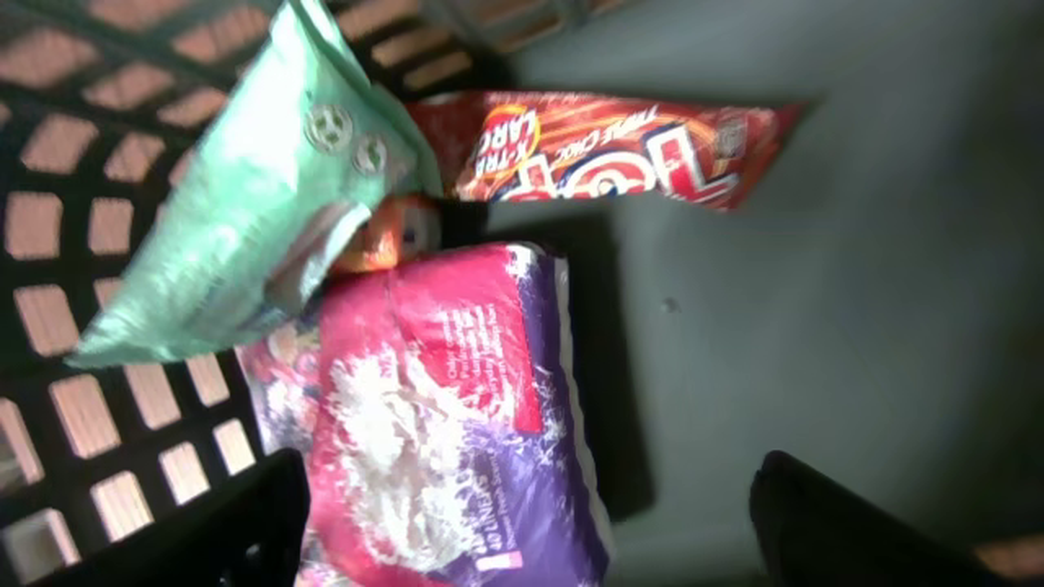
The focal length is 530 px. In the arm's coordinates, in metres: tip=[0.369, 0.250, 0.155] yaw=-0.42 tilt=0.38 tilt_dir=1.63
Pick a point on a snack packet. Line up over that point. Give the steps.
Snack packet: pixel (530, 145)
Where the gripper would land: (571, 354)
Error right in the image: about -0.016 m
Error up in the image: about 0.074 m
Image right, in the arm's axes = (cos(yaw), sin(yaw)) = (cos(-0.42), sin(-0.42)) = (0.913, -0.408)
Image up, in the arm's axes = (-sin(yaw), cos(yaw)) = (0.408, 0.913)
Move = error right * image right + error up * image up = -0.016 * (0.913, -0.408) + 0.074 * (0.408, 0.913) = (0.016, 0.074) m
Target = tip + move = (0.369, 0.250) + (0.016, 0.074) = (0.385, 0.324) m
Length of the move = sqrt(0.016^2 + 0.074^2) = 0.076 m
Lined up already (within 0.02 m)? 0.076 >= 0.02, so no
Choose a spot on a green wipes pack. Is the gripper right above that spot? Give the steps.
Green wipes pack: pixel (314, 145)
Where the gripper would land: (571, 354)
Error right in the image: about -0.072 m
Error up in the image: about 0.068 m
Image right, in the arm's axes = (cos(yaw), sin(yaw)) = (cos(-0.42), sin(-0.42)) = (0.913, -0.408)
Image up, in the arm's axes = (-sin(yaw), cos(yaw)) = (0.408, 0.913)
Move = error right * image right + error up * image up = -0.072 * (0.913, -0.408) + 0.068 * (0.408, 0.913) = (-0.038, 0.091) m
Target = tip + move = (0.369, 0.250) + (-0.038, 0.091) = (0.331, 0.341) m
Length of the move = sqrt((-0.038)^2 + 0.091^2) = 0.099 m
Lined up (within 0.02 m)? 0.099 >= 0.02, so no
